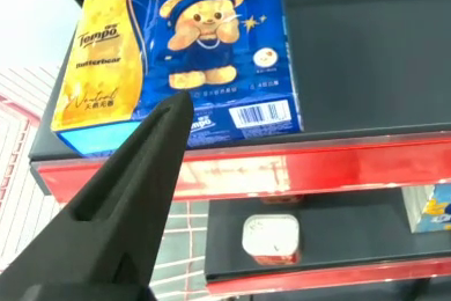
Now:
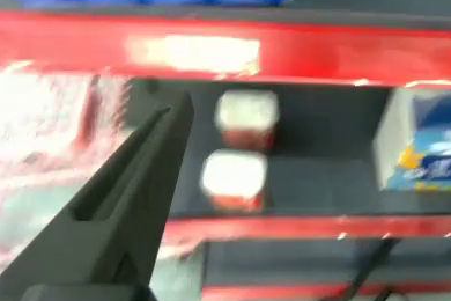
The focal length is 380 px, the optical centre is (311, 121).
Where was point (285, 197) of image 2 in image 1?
[321, 253]
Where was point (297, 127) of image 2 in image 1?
hidden
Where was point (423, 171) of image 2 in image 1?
[450, 216]
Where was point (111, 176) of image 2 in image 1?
on the gripper
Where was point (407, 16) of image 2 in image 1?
[406, 129]
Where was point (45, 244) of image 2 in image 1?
on the gripper
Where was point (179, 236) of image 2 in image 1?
[226, 294]
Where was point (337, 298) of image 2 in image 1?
out of view
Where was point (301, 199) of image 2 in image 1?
[335, 249]
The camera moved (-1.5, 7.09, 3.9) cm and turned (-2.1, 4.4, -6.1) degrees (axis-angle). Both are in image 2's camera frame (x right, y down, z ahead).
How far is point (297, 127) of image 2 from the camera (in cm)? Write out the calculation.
Match in image 1: hidden, so can't triangulate
Depth: about 69.3 cm
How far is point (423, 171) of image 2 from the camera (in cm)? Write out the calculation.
Match in image 1: (450, 216)
Lens distortion: small
With the camera's turn undone = (450, 216) rotated by (2.1, -4.4, 6.1) degrees = (407, 212)
Shift in y = 212 - 171 = 41 px
Pixels from centre = 212 - 121 = 91 px
Depth = (focal length * move down - pixels from centre * move ahead) / shift = (380 * 7.09 - 91 * 3.9) / 41 = (2694.2 - 354.9) / 41 = 2339.3 / 41 = 57.1 cm
